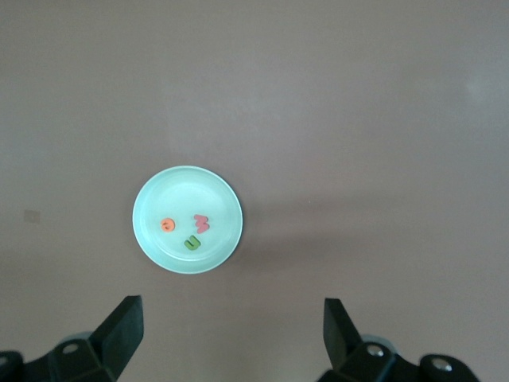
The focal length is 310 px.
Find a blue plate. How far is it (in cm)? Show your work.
Position in the image: (186, 211)
Edges: (133, 220), (242, 220)
Apparent size = 242 - 133 = 109 px
Actual size: about 19.7 cm
Depth = focal length * actual size / apparent size = 310 * 19.7 / 109 = 56.0 cm
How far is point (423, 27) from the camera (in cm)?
52.9
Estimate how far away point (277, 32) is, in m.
0.533
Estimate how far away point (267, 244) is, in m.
0.583
